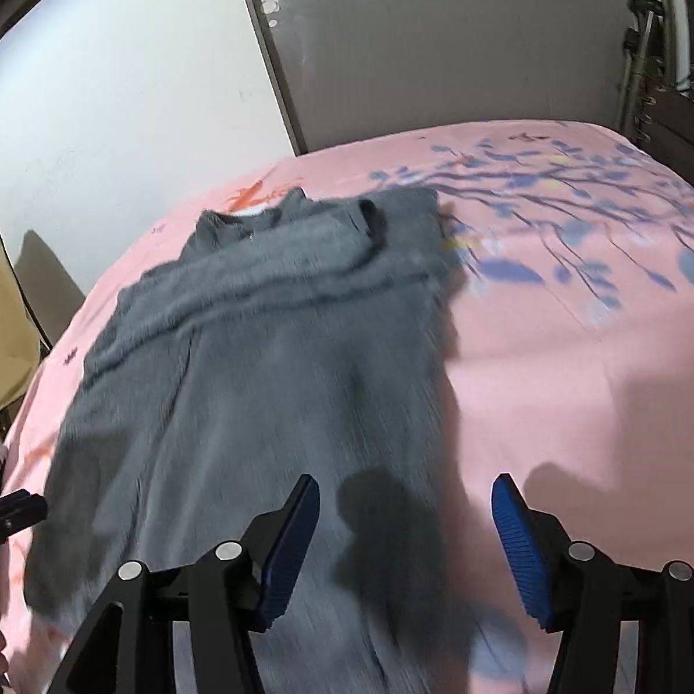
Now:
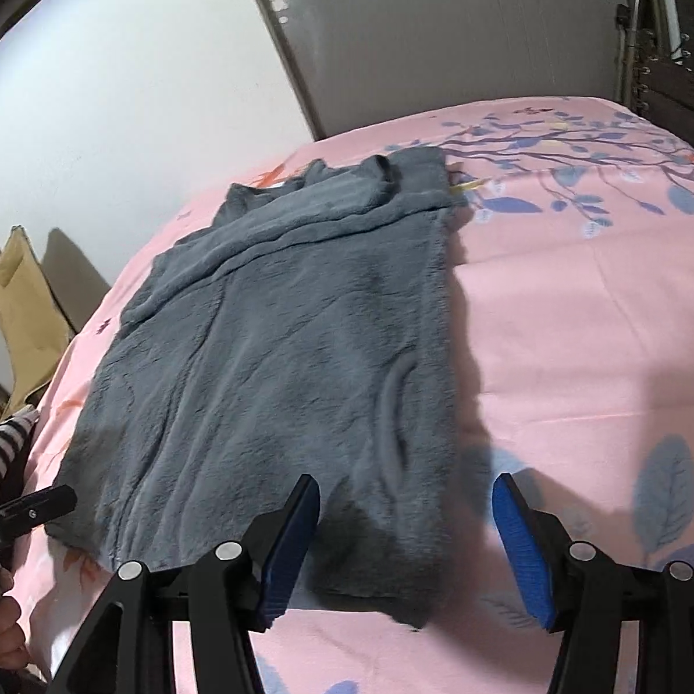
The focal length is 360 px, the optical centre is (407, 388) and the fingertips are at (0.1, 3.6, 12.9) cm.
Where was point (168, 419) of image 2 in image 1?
[138, 513]
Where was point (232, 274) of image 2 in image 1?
[197, 334]
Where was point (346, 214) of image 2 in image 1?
[324, 275]
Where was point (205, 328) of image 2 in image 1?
[170, 402]
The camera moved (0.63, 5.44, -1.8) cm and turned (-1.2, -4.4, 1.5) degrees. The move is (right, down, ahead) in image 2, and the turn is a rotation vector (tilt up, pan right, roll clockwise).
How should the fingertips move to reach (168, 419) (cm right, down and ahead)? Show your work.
Match in image 1: (138, 513)
Lens distortion: too large to triangulate
Depth ≈ 18.8 cm
Right of the camera ≈ -14.9 cm
Down from the camera ≈ 1.9 cm
Offset = (right, down, depth) - fingertips = (-14.9, 1.9, 18.8) - (0.1, 3.6, 12.9) = (-15.0, -1.7, 5.9) cm
Would the fingertips close on that exact spot? no
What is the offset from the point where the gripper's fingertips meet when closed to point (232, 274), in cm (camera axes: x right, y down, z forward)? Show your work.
Match in image 1: (197, 334)
Lens distortion: too large to triangulate
Depth ≈ 27.2 cm
Right of the camera ≈ -15.1 cm
Down from the camera ≈ -9.9 cm
Offset = (right, down, depth) - fingertips = (-15.1, -9.9, 27.2) - (0.1, 3.6, 12.9) = (-15.2, -13.5, 14.3) cm
Would the fingertips close on that exact spot? no
